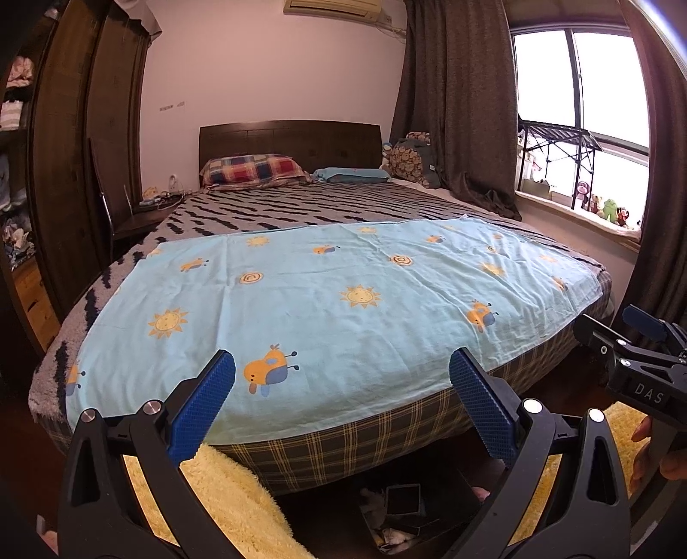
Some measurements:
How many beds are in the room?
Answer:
There is one bed.
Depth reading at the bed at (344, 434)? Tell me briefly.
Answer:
24.5 centimeters or so.
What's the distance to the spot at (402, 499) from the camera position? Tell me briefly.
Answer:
It's roughly 42.3 centimeters from the lens.
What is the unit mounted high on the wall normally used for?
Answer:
It is an air conditioner, used to cool or heat the air in the room.
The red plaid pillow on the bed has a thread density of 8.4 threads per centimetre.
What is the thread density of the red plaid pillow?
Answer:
The red plaid pillow has a thread density of 8.4 threads per centimetre.
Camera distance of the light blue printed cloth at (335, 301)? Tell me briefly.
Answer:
The depth is 37.7 centimeters.
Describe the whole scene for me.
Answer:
This is a bedroom with a large bed that has a dark headboard, a dark striped cover and a light blue printed cloth spread over its near end. A dark wooden wardrobe stands on the left, and a bright window with dark curtains is on the right. Black gripper jaws with blue pads reach in from the bottom of the view.
